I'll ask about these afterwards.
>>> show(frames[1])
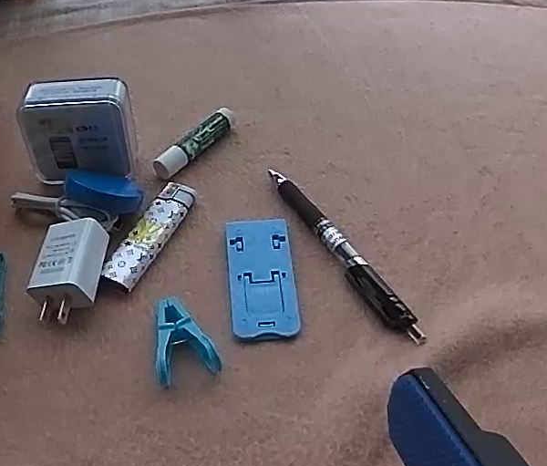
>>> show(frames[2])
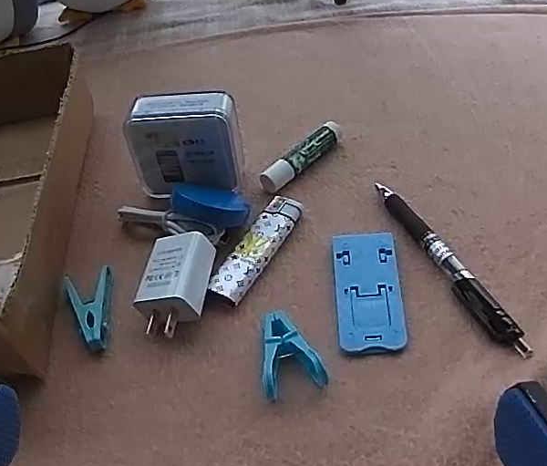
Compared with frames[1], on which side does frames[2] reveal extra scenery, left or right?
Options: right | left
left
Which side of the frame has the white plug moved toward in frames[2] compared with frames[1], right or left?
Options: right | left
right
